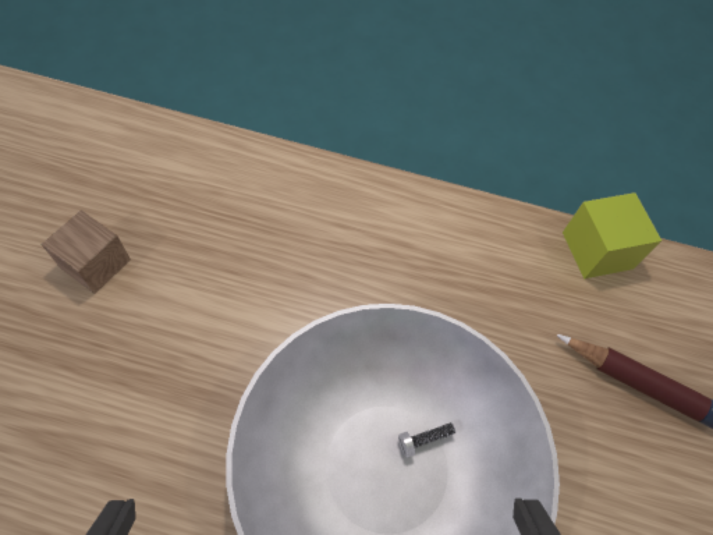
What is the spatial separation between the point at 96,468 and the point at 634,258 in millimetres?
399

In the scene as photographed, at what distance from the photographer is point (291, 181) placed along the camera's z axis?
0.484 m

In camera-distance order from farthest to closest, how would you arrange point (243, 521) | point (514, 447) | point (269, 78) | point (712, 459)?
point (269, 78) > point (712, 459) > point (514, 447) > point (243, 521)

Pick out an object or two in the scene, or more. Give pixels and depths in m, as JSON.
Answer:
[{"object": "bowl", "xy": [354, 418], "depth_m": 0.391}, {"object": "bolt", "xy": [424, 438], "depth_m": 0.377}, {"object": "block", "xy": [87, 251], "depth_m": 0.402}, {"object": "marker", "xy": [646, 381], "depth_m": 0.403}]

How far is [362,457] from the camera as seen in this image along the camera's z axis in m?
0.379

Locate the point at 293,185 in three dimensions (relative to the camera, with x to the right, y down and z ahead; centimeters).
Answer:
(-5.1, -6.6, 48.2)

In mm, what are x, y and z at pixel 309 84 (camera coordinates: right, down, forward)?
(-141, -554, 1797)

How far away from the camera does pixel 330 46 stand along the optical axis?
1.879m

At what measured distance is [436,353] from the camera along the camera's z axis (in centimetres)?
39.8

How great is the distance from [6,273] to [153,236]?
10.6 centimetres

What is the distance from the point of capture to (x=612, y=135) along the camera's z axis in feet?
5.811

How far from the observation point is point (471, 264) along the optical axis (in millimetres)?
457

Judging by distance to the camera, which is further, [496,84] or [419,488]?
[496,84]

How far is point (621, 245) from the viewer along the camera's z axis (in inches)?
16.61

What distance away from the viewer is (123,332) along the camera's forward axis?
41.4 cm

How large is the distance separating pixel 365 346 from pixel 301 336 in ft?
0.158

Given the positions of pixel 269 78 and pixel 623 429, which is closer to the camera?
pixel 623 429

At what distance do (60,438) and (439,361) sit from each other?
0.817 ft
